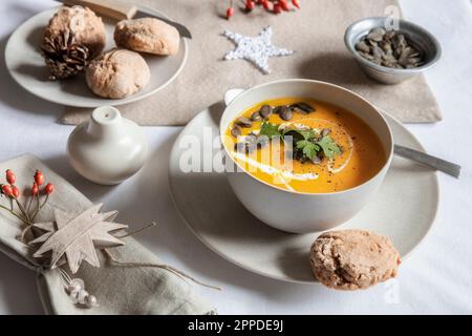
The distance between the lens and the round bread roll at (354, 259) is 25.1 inches.
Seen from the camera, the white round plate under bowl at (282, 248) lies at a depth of 26.7 inches.
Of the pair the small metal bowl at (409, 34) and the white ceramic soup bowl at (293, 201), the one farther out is the small metal bowl.
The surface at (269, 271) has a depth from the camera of 25.9 inches.
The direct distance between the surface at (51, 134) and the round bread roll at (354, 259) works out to 12.5 inches.
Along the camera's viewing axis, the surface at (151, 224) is 27.9 inches out.
